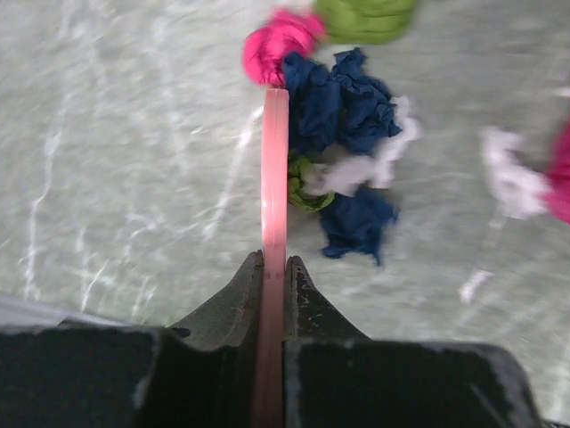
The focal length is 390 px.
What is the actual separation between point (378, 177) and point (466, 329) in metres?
0.142

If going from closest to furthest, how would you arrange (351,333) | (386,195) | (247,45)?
(351,333) → (247,45) → (386,195)

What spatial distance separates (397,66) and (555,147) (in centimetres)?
9.8

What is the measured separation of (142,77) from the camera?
0.248m

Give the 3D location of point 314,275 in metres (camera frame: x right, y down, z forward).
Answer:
(0.023, 0.046, 0.292)

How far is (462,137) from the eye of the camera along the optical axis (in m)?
0.221

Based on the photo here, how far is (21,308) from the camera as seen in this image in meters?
0.395

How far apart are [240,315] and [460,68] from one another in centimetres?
18.7

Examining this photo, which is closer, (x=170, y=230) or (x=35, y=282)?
(x=170, y=230)

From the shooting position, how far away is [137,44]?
0.782 ft

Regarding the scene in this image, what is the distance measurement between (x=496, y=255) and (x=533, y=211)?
42mm

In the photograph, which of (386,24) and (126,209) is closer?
(386,24)

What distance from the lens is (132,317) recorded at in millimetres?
365

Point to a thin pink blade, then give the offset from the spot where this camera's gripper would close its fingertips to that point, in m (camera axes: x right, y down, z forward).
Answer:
(274, 168), offset (-0.001, -0.033, -0.020)

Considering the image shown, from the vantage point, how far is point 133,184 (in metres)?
0.290

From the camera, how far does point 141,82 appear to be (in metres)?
0.250

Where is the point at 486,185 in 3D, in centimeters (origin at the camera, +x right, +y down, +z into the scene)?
(12.3, -1.7, 23.1)

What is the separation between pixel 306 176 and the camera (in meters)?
0.230
